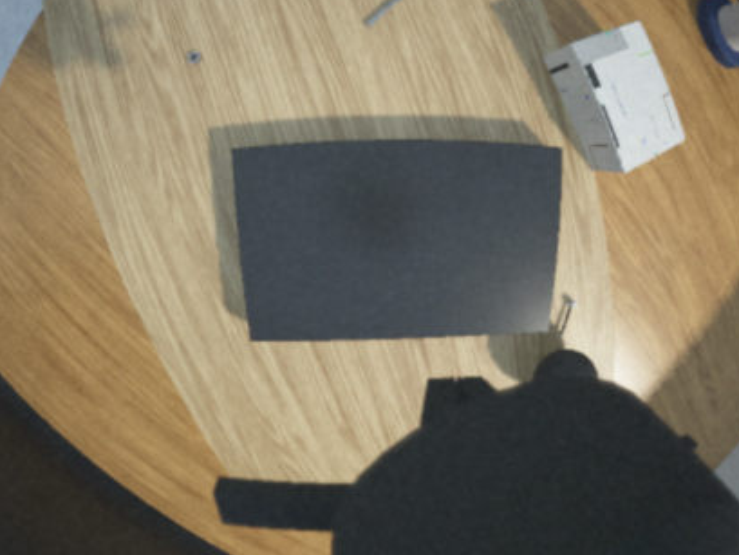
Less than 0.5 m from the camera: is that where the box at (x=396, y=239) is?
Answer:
yep
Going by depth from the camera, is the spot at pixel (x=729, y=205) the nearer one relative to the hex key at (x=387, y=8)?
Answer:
nope
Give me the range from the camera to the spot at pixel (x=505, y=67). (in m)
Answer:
approximately 0.283 m
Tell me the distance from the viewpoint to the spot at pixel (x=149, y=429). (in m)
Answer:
approximately 0.369 m
